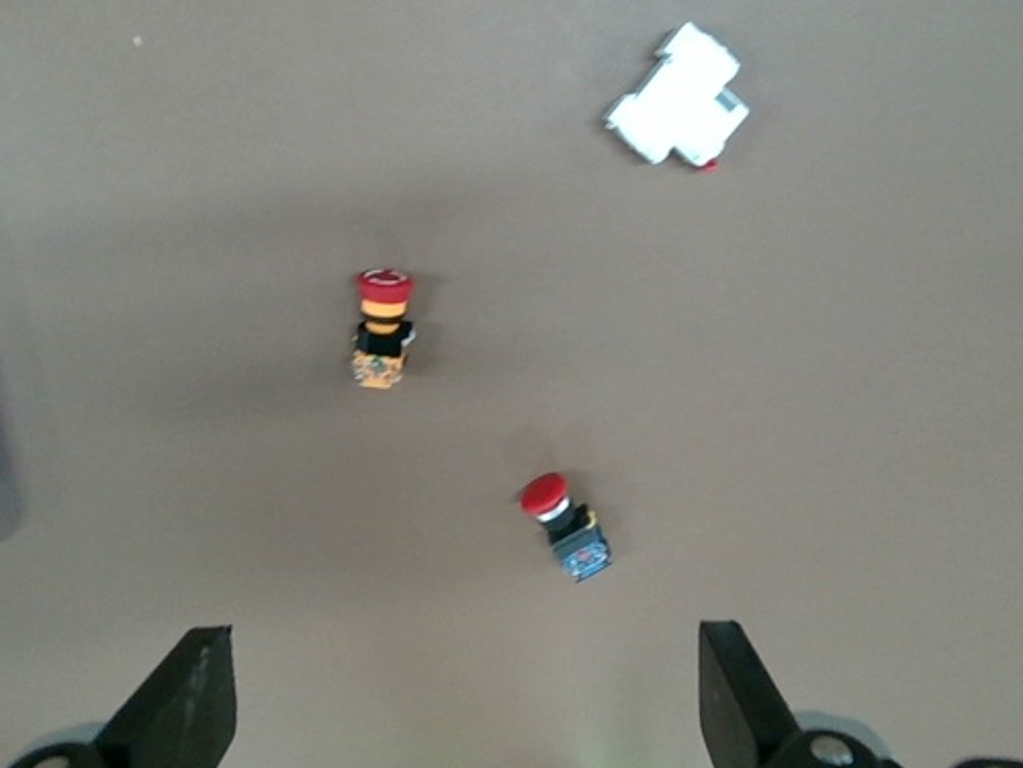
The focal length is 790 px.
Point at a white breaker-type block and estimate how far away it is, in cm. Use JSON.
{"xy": [684, 111], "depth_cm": 49.1}
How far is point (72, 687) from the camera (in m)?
0.647
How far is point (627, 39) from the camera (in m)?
0.510
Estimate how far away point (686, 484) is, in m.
0.604
